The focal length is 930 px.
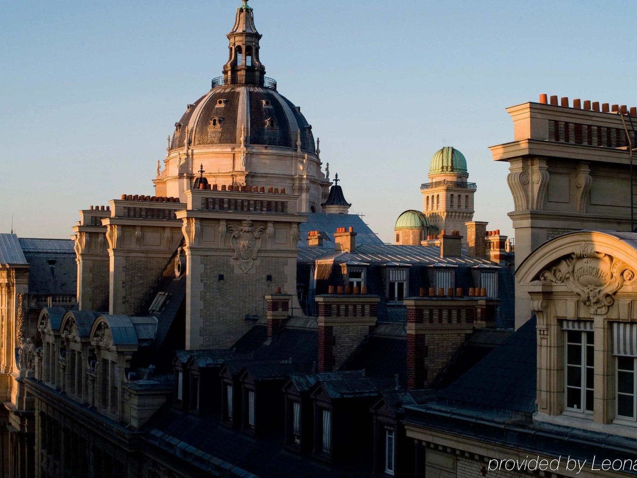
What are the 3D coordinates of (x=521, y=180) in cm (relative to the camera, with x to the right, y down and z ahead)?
(458, -133, 2100)

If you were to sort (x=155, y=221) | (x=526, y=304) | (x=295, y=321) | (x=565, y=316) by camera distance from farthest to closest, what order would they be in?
(x=155, y=221)
(x=295, y=321)
(x=526, y=304)
(x=565, y=316)

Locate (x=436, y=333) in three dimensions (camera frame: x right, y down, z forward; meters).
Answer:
(2.88, 2.30, 22.77)

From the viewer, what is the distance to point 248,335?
34.8 meters

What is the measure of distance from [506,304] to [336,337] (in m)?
18.3

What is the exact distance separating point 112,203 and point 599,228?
2616cm

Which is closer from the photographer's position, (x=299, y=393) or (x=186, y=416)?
(x=299, y=393)

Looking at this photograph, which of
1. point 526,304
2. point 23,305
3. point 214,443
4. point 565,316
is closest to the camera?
point 565,316

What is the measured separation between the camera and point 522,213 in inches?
832

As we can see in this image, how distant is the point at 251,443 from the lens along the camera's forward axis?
81.5 ft

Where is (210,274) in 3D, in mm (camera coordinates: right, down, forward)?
(-4055, 1316, 34918)

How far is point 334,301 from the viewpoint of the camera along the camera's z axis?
26.0 metres

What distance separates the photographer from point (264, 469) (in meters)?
23.0

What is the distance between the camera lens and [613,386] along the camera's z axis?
1443cm

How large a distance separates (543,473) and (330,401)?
7376 mm

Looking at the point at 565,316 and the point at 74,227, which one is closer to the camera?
the point at 565,316

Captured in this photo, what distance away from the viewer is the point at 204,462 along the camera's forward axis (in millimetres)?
25025

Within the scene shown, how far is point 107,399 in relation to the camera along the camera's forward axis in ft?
114

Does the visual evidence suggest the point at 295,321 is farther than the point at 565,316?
Yes

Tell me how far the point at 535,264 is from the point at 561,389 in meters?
2.12

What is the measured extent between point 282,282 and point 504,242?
14868 millimetres

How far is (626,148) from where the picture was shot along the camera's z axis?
22.1 metres

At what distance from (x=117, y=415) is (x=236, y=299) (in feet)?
19.9
